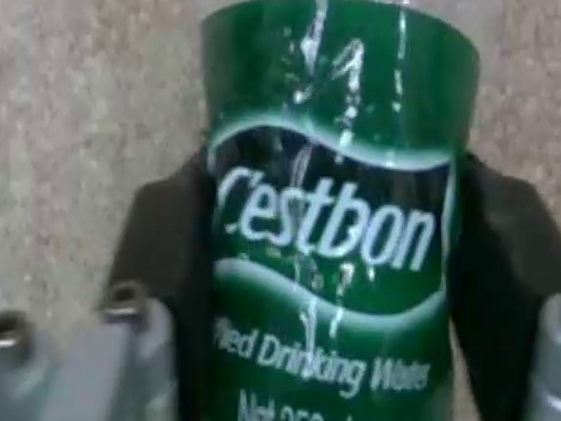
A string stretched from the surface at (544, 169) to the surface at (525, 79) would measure 0.6 inches.
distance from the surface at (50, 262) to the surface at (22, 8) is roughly 1.9 inches
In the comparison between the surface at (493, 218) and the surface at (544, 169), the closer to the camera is the surface at (493, 218).
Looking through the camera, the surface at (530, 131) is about 5.3 inches away.
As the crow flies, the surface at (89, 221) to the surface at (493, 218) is 3.6 inches.
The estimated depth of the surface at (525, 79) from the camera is 5.3 inches.
